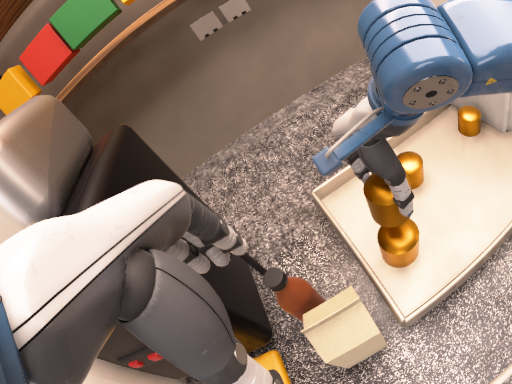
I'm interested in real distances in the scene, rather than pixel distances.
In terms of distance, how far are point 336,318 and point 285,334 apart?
10.42 inches

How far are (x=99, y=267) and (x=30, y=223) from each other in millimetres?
285

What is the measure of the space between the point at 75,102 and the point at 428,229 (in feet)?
6.134

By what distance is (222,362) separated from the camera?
0.106 m

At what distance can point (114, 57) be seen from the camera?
4.222ft

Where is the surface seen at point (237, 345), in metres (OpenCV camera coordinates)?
(-0.010, 0.079, 0.121)

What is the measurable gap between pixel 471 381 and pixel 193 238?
1.714ft

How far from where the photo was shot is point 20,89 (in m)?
0.861

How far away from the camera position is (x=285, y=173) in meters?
0.872

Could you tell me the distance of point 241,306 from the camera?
1.532 feet

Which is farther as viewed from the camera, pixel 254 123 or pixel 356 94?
pixel 254 123

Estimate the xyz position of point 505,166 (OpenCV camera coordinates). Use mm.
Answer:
(613, -63, 443)

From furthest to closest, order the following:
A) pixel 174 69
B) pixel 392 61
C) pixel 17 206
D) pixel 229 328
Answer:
pixel 174 69
pixel 17 206
pixel 392 61
pixel 229 328

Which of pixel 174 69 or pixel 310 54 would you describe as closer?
pixel 174 69

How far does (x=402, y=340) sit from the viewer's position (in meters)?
0.393

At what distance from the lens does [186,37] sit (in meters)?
1.358

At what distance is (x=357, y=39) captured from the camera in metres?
1.629

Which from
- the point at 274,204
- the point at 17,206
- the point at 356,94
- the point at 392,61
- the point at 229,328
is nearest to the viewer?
the point at 229,328

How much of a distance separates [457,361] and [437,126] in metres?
0.618

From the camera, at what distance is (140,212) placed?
0.110 m

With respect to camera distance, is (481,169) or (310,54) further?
(310,54)

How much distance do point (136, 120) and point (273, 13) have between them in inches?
43.91

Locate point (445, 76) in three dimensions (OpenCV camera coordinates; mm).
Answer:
(128, -78, 135)
